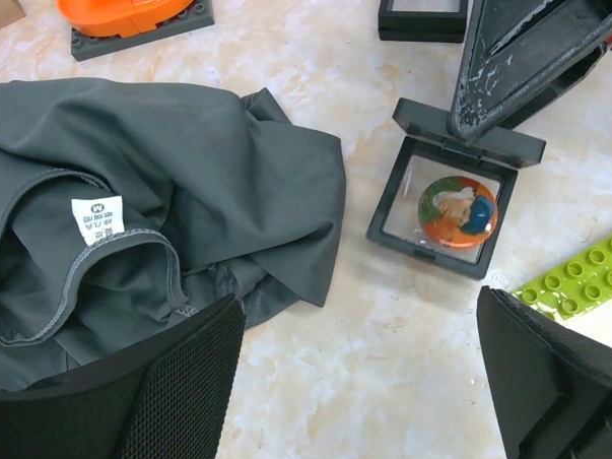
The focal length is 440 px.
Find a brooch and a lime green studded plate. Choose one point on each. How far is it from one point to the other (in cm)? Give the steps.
Brooch: pixel (458, 210), depth ≈ 24.1 cm
Lime green studded plate: pixel (593, 269), depth ≈ 26.1 cm
Difference in the image plane ≈ 9.2 cm
Depth difference = 26.1 − 24.1 = 2.0 cm
Straight-line distance = √(difference in the image plane² + depth difference²) = √(9.2² + 2.0²) = 9.4 cm
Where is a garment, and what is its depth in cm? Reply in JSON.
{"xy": [131, 173], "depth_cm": 27.3}
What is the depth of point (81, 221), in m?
0.24
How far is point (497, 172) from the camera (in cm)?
23.8
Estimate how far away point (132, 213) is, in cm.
25.2
